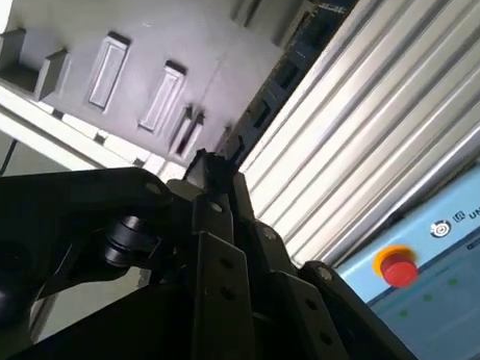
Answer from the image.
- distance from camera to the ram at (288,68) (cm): 14.5
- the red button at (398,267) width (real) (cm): 2.9
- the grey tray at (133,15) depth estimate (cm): 30.0
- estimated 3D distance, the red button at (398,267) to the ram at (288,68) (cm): 27.2
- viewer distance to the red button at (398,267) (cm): 35.4
